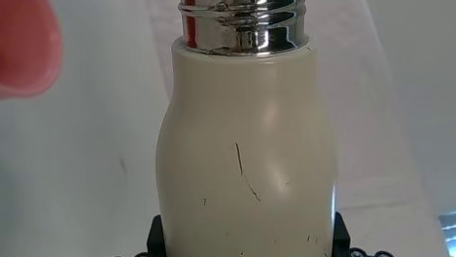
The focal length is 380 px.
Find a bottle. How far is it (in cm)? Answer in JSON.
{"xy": [247, 172], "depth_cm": 12.3}
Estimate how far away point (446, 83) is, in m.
0.668
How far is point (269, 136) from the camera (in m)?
0.121
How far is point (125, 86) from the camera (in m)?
0.417
